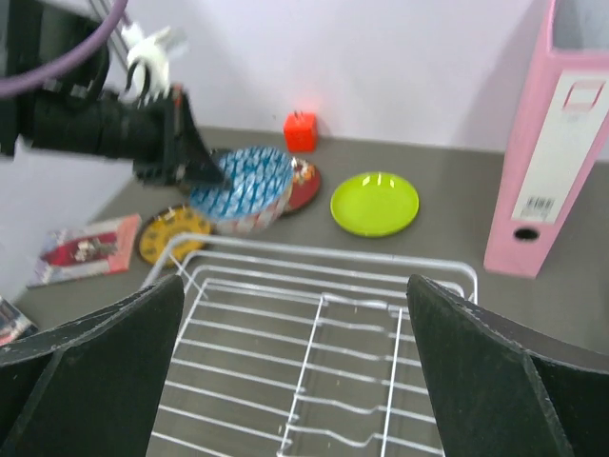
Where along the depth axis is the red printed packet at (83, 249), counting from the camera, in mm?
710 millimeters

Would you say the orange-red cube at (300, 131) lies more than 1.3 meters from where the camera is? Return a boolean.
false

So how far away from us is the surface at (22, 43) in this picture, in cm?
25.9 centimeters

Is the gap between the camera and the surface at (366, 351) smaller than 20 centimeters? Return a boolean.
false

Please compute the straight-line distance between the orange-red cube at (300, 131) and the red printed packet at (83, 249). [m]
0.485 meters

